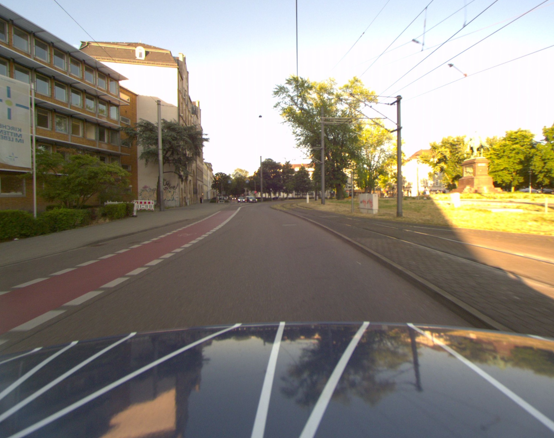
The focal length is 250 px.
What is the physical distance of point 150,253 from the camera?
26.6 ft

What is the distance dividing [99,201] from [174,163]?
9.55 metres

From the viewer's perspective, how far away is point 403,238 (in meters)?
8.91

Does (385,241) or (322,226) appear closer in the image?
(385,241)

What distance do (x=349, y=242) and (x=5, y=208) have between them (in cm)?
2714

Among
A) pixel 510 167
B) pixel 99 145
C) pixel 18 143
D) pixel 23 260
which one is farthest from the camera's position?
pixel 510 167

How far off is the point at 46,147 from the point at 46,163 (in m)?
14.5

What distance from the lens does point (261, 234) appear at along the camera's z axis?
1091 cm

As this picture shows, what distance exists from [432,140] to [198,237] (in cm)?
8595

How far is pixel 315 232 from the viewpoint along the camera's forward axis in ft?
35.9

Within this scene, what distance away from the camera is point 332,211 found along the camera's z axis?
2215 cm

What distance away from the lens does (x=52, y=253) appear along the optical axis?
8.55 m

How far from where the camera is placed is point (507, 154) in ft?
170

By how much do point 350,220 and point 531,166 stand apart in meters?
52.0

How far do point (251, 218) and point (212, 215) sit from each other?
5915 millimetres

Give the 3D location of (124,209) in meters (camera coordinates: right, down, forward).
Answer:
(-10.24, -0.70, 16.95)

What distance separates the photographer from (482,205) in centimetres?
1971

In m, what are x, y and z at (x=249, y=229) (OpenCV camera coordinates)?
(-1.35, 0.48, 12.66)

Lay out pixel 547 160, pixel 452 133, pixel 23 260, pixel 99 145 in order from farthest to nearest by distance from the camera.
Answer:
pixel 452 133 > pixel 547 160 > pixel 99 145 > pixel 23 260

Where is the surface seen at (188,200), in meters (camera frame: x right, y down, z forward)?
(-14.83, -3.20, 42.15)

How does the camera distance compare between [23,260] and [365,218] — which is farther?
[365,218]

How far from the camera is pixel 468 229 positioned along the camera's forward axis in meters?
10.2

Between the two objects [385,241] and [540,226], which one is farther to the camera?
[540,226]
